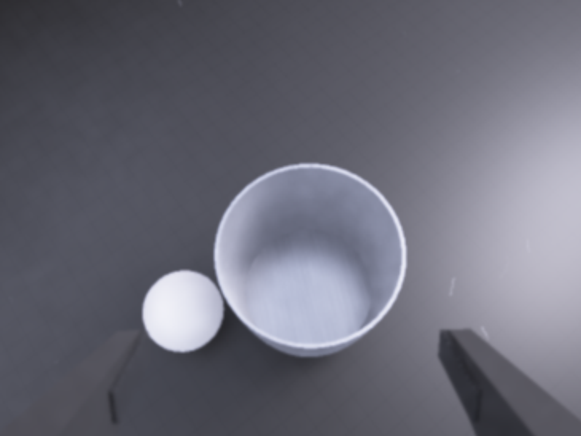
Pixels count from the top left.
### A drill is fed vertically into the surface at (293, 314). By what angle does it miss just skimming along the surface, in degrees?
90

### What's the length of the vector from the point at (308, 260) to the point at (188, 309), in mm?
75

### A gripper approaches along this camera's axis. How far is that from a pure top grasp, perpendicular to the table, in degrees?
21

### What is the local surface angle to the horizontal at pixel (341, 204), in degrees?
88

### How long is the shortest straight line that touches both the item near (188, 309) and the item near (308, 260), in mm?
8

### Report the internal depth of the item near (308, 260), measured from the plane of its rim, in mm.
73

